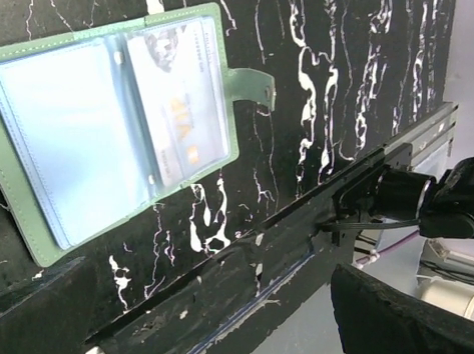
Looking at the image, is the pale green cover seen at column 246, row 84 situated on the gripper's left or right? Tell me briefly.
Right for the pale green cover.
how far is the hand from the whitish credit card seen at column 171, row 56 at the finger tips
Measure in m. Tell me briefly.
approx 0.133 m
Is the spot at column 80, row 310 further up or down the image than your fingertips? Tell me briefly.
The spot at column 80, row 310 is further down in the image.
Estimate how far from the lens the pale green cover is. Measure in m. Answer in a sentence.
I'd estimate 0.269 m.
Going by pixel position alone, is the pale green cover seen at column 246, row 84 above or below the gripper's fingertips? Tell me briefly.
The pale green cover seen at column 246, row 84 appears above the gripper's fingertips in the photo.
